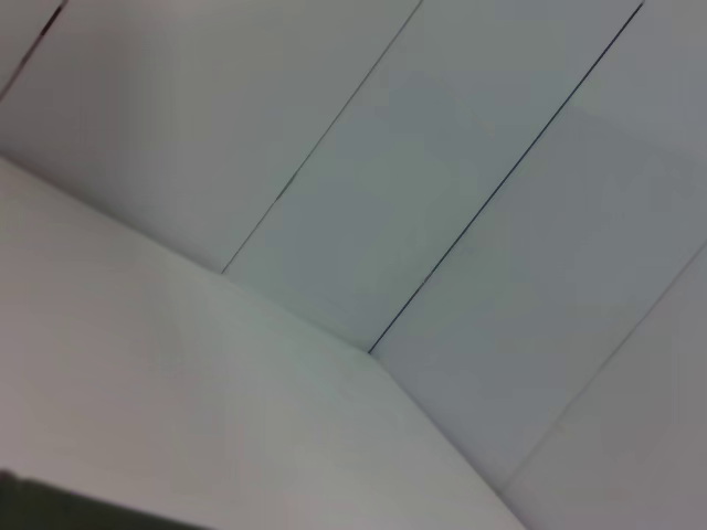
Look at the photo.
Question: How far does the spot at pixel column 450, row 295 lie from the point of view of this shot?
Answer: 1267 mm

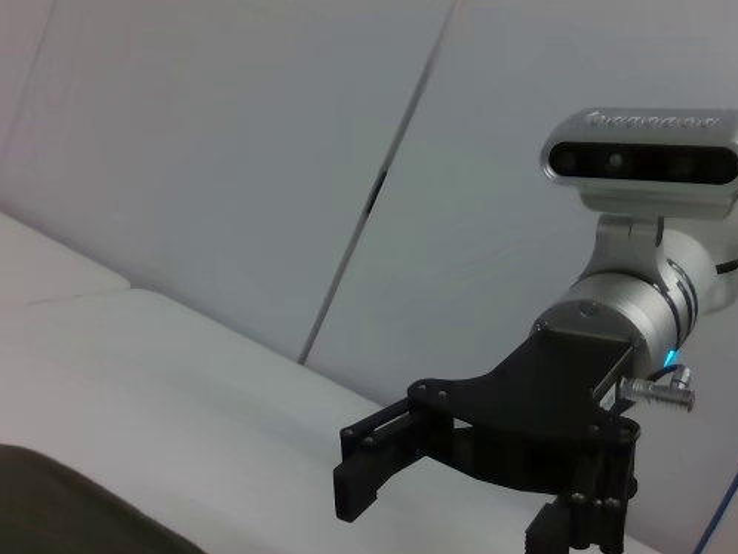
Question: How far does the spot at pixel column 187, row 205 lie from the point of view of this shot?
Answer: 895 mm

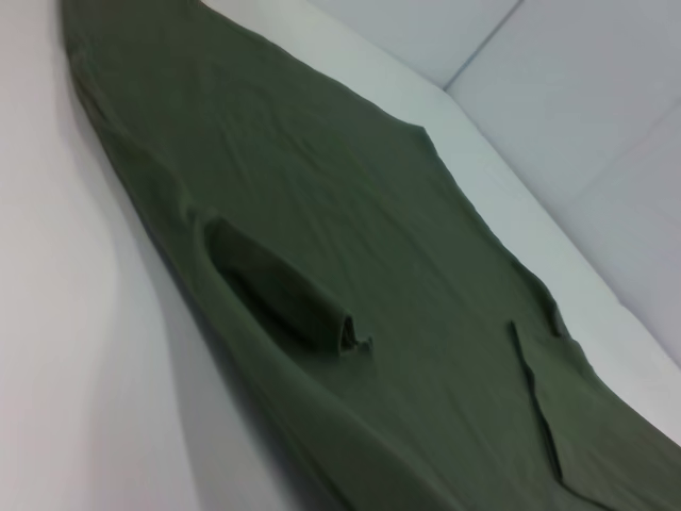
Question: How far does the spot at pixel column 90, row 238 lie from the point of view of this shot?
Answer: 306 mm

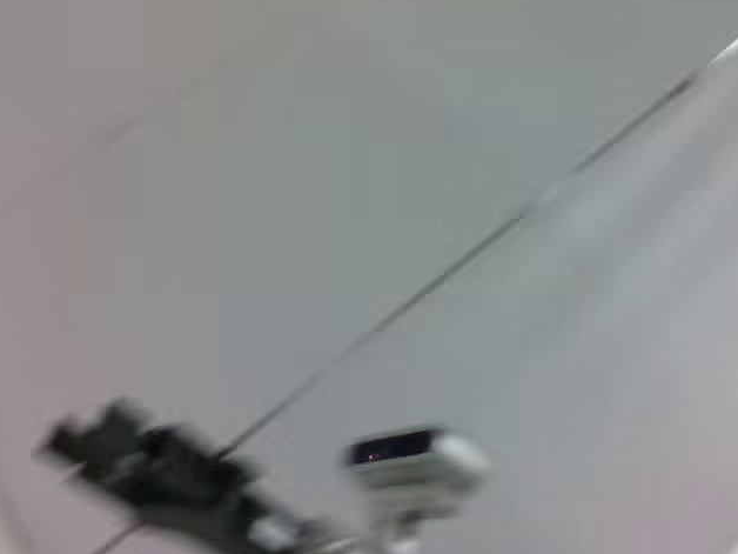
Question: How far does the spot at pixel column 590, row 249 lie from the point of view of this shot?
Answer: 772 mm

